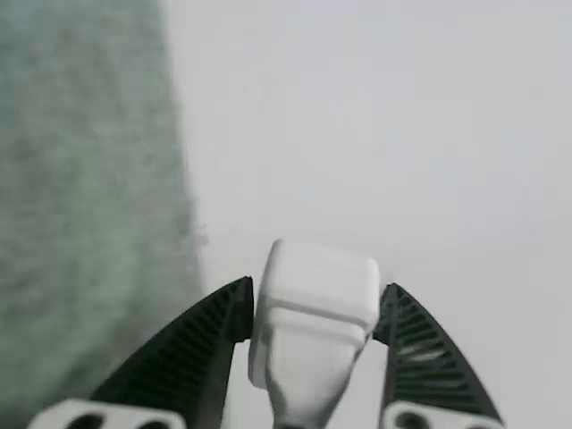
Q: Work out how far the point at (x=461, y=284) is from the camera's viewpoint. Answer in cm.
A: 26.9
Q: Work out how far the point at (x=278, y=57) is from the camera's viewpoint. Answer in cm.
A: 20.5
Q: Work out how far the held plug @ (x=312, y=304) is from the camera's viewpoint. Answer in cm.
A: 10.5
Q: Work out how far the point at (x=109, y=84) is from the camera's viewpoint. Answer in cm.
A: 11.1
Q: Work out how far the point at (x=340, y=219) is from the camera's viewpoint. Answer in cm.
A: 24.0
Q: Work out how far the point at (x=479, y=264) is from the camera's viewpoint. Answer in cm.
A: 26.6
Q: does the point at (x=495, y=125) exceed 40 centimeters in distance from the camera
Return a boolean.
A: false
Q: How far from the camera would you say the point at (x=477, y=231) is? Answer in cm.
A: 26.2
